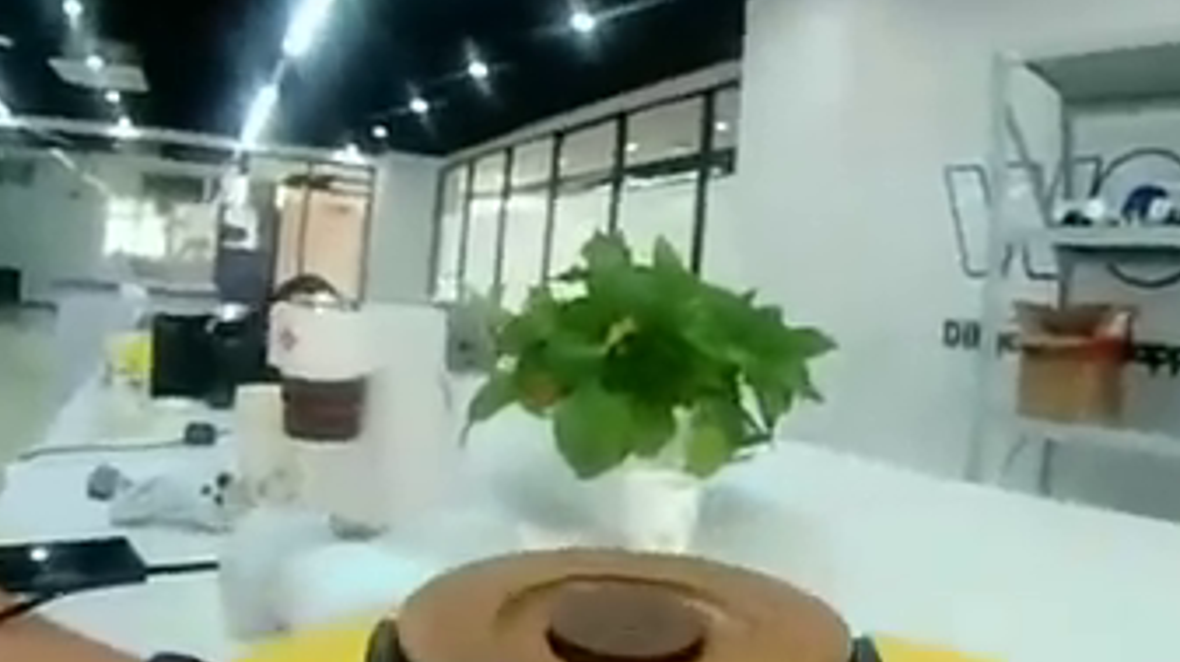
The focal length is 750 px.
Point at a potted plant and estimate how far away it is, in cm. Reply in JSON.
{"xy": [667, 373], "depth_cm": 69.4}
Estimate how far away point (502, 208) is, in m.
6.25
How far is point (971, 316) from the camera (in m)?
2.70
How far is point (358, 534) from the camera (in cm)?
56.6
